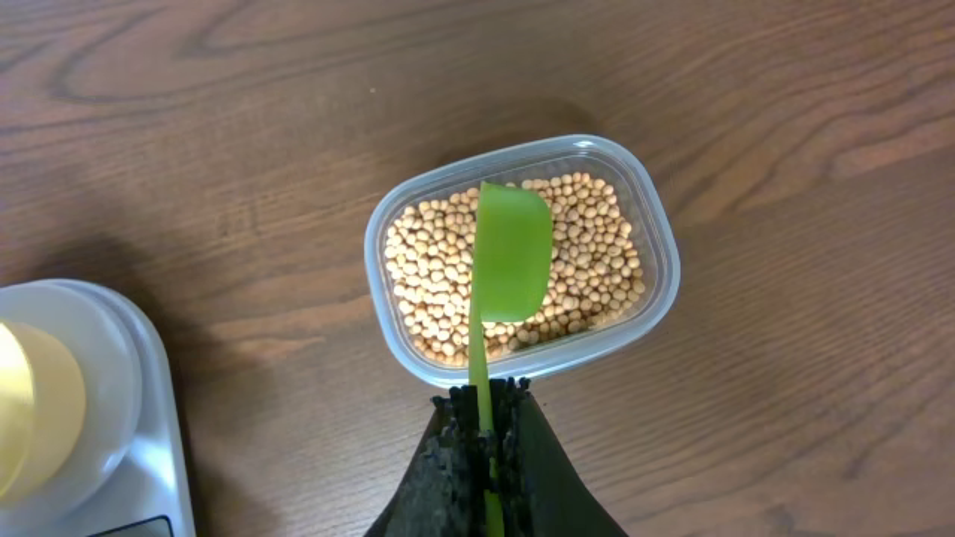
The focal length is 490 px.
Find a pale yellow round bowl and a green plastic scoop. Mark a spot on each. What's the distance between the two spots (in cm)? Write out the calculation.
Pale yellow round bowl: pixel (41, 375), depth ≈ 24.4 cm
Green plastic scoop: pixel (518, 215), depth ≈ 23.1 cm
Difference in the image plane ≈ 25.5 cm
Depth difference = 24.4 − 23.1 = 1.3 cm
Straight-line distance = √(difference in the image plane² + depth difference²) = √(25.5² + 1.3²) = 25.5 cm
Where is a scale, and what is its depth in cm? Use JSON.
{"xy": [114, 494], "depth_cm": 28.4}
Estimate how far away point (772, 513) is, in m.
0.295
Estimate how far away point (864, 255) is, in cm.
32.4
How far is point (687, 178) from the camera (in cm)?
33.9
